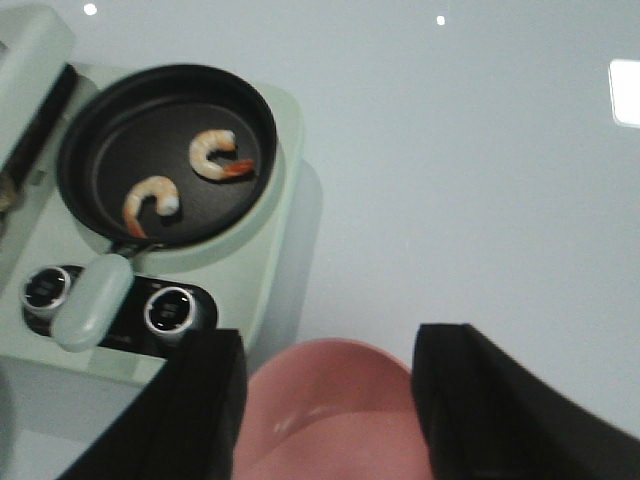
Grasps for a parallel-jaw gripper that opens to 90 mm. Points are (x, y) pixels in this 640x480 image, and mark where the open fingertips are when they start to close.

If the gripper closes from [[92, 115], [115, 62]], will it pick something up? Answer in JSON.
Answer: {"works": false, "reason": "finger_hits_object"}

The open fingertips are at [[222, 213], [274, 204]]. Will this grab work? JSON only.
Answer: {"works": false, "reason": "slips"}

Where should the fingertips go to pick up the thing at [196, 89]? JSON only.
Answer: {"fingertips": [[231, 135], [290, 106]]}

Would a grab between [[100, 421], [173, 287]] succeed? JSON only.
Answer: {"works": false, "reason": "slips"}

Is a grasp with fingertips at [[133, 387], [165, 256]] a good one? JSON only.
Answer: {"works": false, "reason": "slips"}

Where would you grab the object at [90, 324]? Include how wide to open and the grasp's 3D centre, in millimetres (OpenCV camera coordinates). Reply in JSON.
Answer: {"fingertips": [[67, 378], [136, 253]], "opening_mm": 87, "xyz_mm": [-137, 53, 317]}

